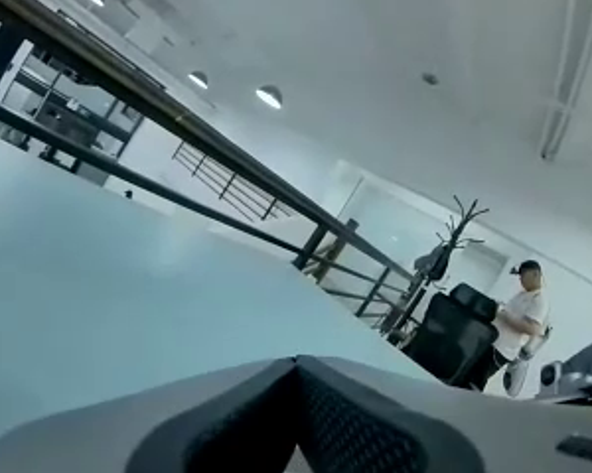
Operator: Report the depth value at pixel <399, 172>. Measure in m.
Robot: 4.497 m.
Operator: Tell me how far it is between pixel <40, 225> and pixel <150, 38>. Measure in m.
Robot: 6.393 m.
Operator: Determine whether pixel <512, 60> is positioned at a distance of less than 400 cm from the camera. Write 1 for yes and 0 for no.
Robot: 1
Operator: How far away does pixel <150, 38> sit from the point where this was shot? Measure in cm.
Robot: 478.3 cm.
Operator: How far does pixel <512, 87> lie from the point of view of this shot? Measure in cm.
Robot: 280.8 cm.
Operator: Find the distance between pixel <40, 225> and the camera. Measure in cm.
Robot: 33.7 cm.
